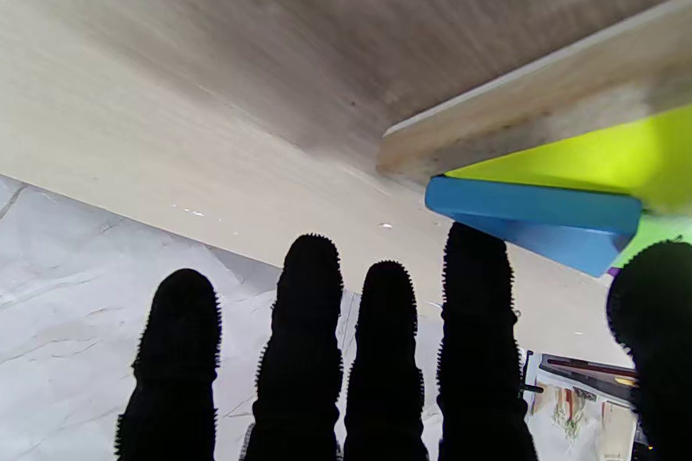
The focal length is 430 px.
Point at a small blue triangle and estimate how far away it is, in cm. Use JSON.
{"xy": [571, 225], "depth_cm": 8.6}
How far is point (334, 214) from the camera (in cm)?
20.3
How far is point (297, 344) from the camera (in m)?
0.104
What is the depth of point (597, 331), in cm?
41.2
